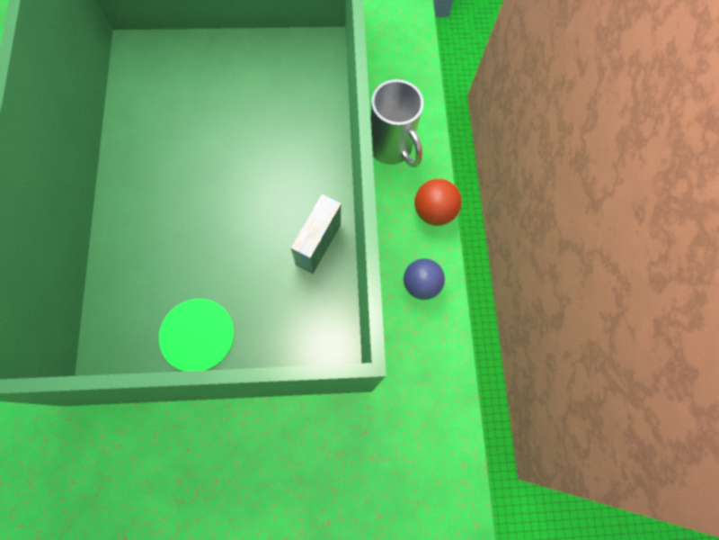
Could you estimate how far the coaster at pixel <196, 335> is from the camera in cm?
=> Approximately 69.4 cm.
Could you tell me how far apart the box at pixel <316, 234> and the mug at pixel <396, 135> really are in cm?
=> Approximately 17.9 cm.
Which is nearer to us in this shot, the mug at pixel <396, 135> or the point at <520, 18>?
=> The mug at pixel <396, 135>.
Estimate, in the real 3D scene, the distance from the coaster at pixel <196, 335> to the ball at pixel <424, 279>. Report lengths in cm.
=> Approximately 31.3 cm.
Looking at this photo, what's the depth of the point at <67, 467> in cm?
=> Approximately 64.7 cm.
